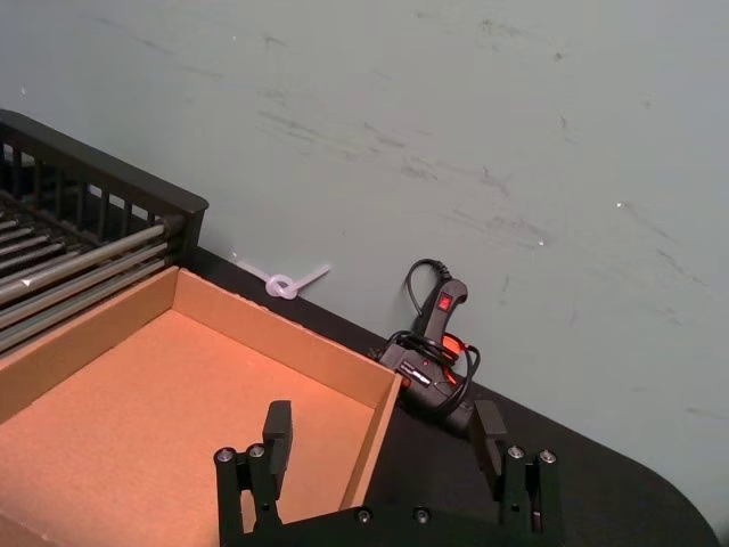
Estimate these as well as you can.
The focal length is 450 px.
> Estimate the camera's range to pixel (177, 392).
around 299 mm
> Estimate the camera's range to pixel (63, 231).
around 388 mm
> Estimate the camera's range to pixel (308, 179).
around 406 mm
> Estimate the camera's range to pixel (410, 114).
around 358 mm
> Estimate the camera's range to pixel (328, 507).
around 265 mm
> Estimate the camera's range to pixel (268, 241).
around 442 mm
